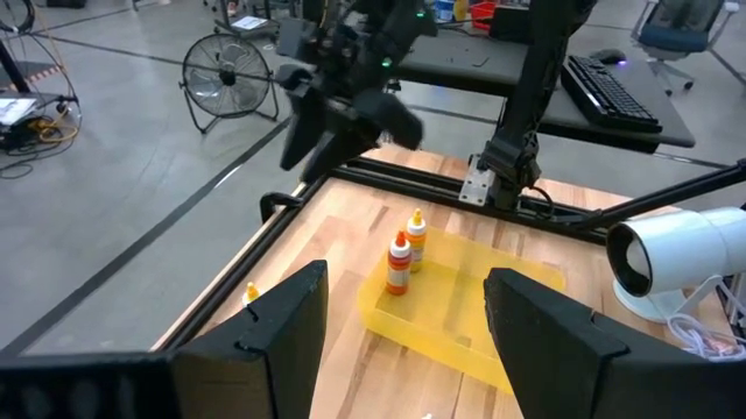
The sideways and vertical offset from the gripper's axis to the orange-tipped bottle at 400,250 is 2.2 centimetres right and 17.5 centimetres down.
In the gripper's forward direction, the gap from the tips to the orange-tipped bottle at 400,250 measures 38.3 centimetres.
